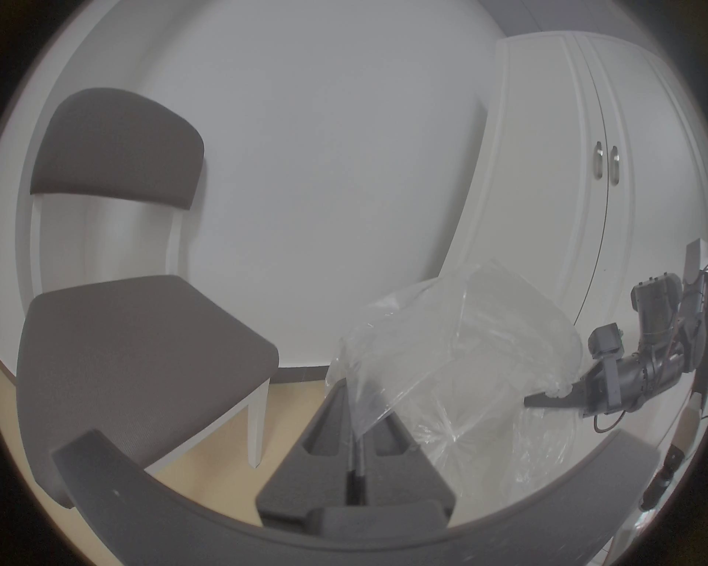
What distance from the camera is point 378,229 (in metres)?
0.663

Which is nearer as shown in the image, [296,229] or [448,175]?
[296,229]

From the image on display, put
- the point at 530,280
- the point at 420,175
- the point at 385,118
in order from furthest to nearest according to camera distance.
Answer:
the point at 420,175, the point at 385,118, the point at 530,280

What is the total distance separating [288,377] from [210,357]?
1.975 ft

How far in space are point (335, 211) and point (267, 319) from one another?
411mm

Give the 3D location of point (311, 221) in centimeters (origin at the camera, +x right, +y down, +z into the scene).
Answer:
(-12.7, -18.8, 54.3)

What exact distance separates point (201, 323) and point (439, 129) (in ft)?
3.223

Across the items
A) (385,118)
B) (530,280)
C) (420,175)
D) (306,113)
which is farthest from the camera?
(420,175)

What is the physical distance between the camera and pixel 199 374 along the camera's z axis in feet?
0.571

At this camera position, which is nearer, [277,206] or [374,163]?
[277,206]

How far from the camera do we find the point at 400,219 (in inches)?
27.12

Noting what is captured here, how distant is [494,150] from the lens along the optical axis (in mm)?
437

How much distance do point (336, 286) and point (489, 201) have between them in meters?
0.562

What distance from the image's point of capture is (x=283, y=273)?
565 millimetres

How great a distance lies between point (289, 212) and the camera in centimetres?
50.4

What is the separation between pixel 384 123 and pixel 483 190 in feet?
1.251

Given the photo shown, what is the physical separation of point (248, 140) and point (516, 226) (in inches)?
28.40

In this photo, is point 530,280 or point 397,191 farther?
point 397,191

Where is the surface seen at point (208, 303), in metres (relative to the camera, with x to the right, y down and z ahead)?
(-0.277, 0.036, 0.309)

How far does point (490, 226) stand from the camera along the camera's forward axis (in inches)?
17.70

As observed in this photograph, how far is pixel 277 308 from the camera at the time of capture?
1.973 feet

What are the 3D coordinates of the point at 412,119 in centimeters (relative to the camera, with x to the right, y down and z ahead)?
(21.2, -60.4, 54.1)

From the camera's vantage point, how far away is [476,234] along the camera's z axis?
48.3 cm
